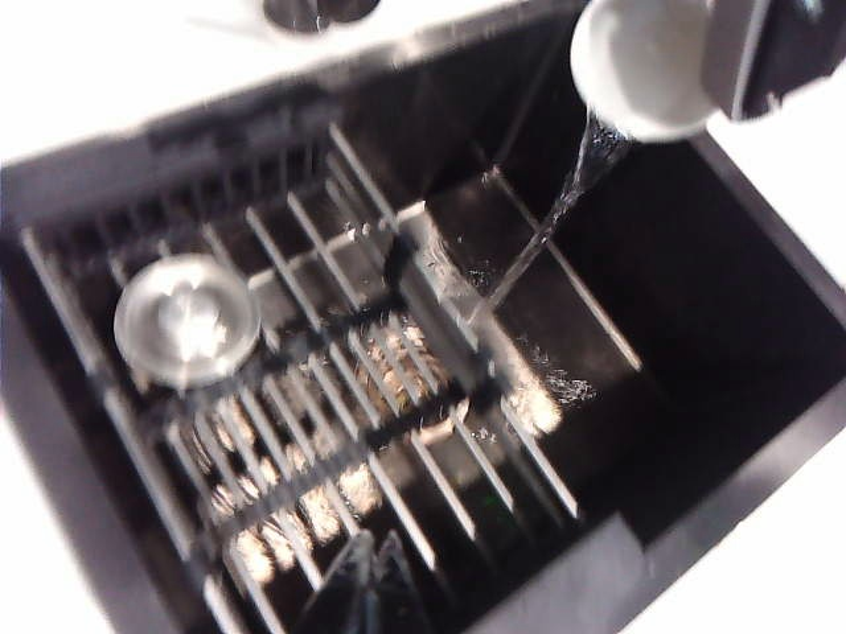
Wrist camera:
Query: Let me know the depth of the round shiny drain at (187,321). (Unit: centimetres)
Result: 38.1
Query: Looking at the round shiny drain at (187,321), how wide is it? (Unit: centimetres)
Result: 8.9
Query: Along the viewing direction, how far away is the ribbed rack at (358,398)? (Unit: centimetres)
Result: 40.4
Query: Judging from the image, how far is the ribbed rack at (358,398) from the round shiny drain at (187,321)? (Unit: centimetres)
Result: 12.0
